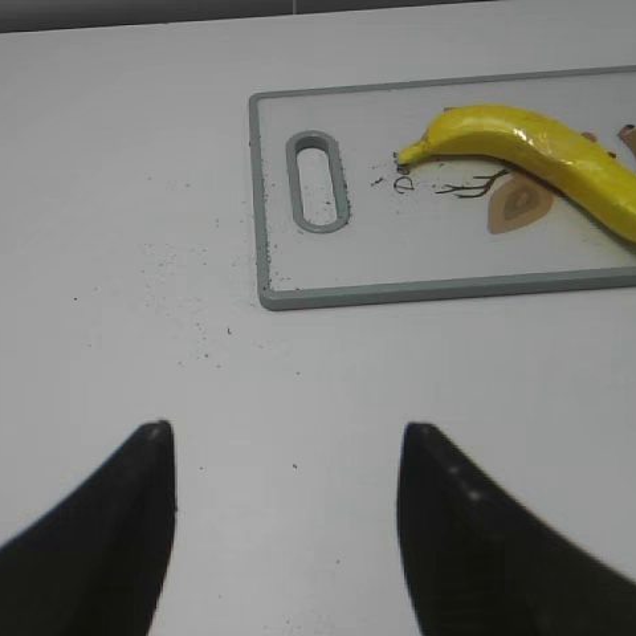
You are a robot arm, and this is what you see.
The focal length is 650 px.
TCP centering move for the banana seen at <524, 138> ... 16.9 centimeters right / 1.8 centimeters up
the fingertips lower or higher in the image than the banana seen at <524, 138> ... lower
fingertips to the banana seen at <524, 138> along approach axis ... 36.7 centimeters
